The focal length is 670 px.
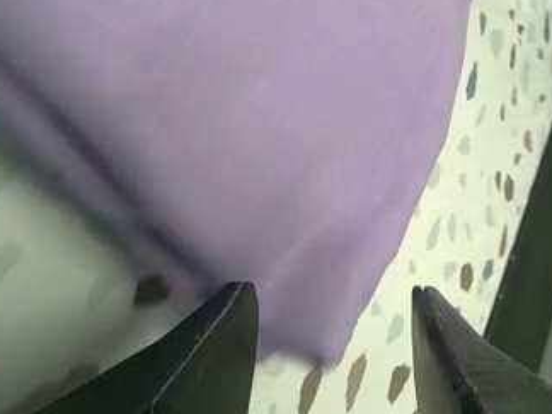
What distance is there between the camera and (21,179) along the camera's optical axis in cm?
13.1

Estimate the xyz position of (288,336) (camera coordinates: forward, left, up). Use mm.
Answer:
(192, -4, -37)

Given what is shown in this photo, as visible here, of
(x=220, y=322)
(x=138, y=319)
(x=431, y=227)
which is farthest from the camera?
(x=431, y=227)

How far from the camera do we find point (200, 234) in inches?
6.06

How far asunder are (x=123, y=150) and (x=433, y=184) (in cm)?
17.9

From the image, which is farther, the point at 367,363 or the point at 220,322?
the point at 367,363

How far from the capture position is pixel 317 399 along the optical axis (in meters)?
0.226

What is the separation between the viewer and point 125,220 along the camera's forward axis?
0.147 metres

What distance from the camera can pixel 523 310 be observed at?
1.327 ft

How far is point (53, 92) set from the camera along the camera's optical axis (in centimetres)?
12.0

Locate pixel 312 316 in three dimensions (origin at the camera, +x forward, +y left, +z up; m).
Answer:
(0.194, -0.011, -0.032)

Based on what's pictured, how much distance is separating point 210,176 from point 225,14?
0.035 metres

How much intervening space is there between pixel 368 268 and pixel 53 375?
0.335ft

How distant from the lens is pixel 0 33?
0.366ft

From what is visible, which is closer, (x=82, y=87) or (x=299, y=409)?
(x=82, y=87)

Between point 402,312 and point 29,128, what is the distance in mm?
184

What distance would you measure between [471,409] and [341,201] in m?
0.118

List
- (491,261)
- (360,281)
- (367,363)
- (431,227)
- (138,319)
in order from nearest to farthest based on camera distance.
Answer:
(138,319), (360,281), (367,363), (431,227), (491,261)

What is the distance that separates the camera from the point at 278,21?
161mm

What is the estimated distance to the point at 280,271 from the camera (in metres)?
0.180

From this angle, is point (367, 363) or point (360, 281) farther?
point (367, 363)

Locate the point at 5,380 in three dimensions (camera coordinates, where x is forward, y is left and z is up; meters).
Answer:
(0.134, 0.051, -0.033)
